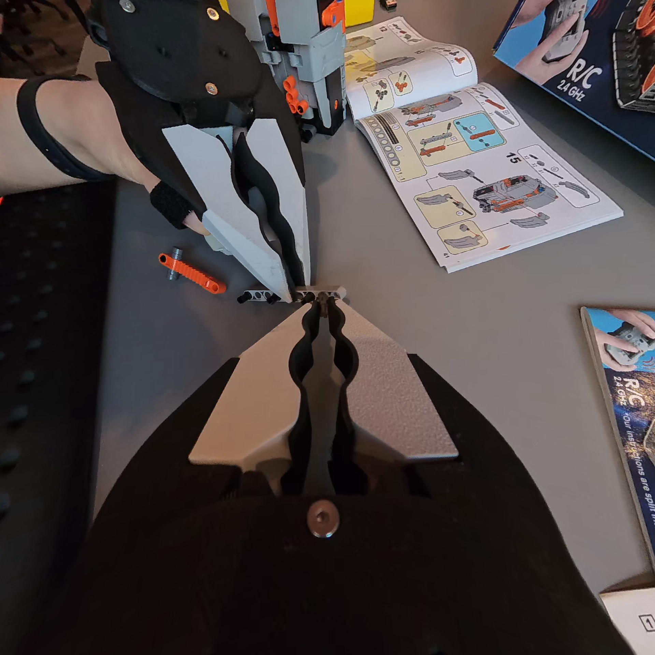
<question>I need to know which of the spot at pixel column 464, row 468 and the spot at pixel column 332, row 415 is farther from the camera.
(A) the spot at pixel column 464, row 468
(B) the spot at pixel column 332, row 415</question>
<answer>B</answer>
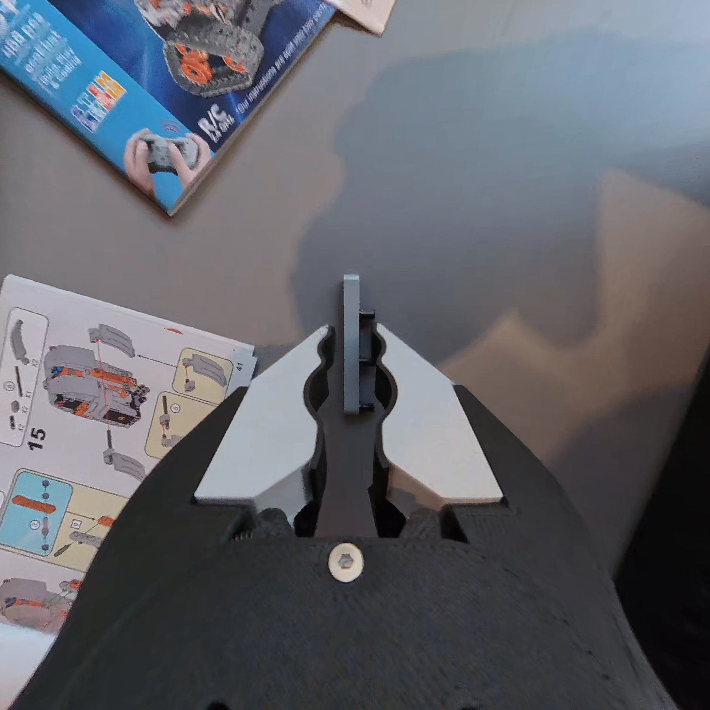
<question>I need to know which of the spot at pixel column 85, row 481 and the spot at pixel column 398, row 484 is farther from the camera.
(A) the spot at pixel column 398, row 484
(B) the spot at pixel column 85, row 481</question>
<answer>B</answer>
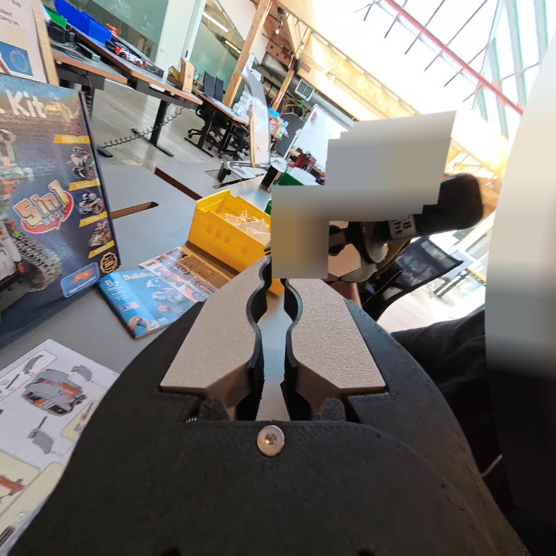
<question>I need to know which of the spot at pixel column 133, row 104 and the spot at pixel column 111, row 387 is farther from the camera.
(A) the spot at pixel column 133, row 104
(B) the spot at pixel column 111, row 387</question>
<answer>A</answer>
